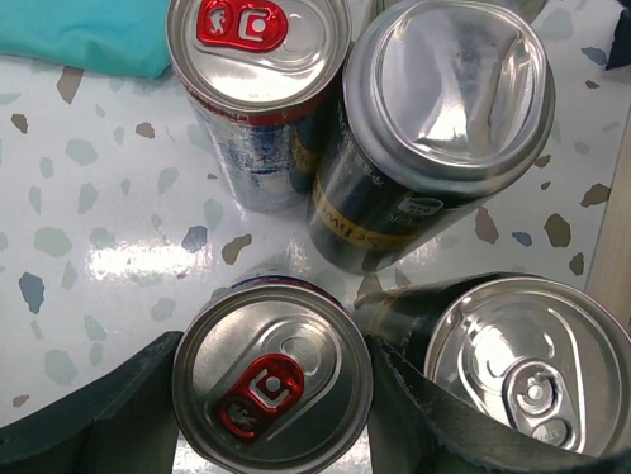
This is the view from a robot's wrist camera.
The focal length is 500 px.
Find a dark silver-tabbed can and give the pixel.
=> (529, 382)
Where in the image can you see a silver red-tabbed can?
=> (269, 394)
